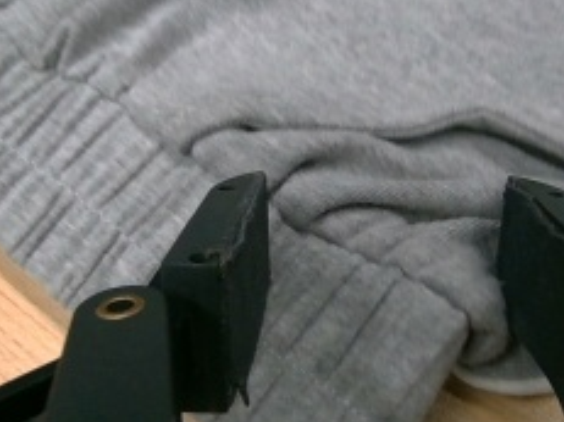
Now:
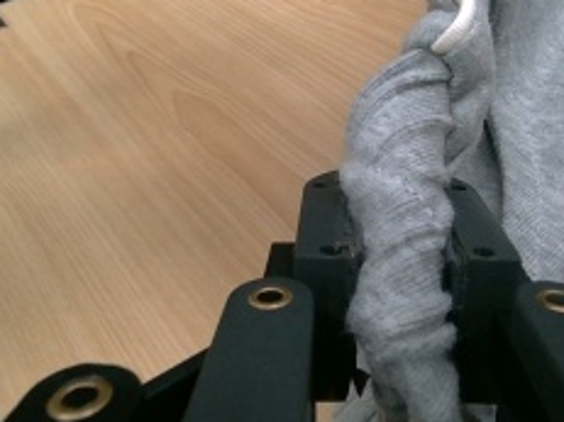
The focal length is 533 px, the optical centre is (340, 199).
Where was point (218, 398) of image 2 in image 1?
on the gripper
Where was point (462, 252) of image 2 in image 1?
on the gripper
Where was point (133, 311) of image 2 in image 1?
out of view
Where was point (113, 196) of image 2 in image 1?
out of view
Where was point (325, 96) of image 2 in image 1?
out of view
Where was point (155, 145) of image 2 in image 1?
out of view
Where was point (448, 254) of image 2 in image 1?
on the gripper
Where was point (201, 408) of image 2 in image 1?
on the gripper
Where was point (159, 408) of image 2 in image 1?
on the gripper
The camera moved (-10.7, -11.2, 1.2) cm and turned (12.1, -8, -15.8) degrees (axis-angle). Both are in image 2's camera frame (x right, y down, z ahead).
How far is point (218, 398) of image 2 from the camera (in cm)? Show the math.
Match in image 1: it moves with the camera, so can't triangulate
Estimated depth ≈ 5.6 cm
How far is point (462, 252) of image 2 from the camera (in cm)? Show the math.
Match in image 1: it moves with the camera, so can't triangulate
Estimated depth ≈ 8.1 cm
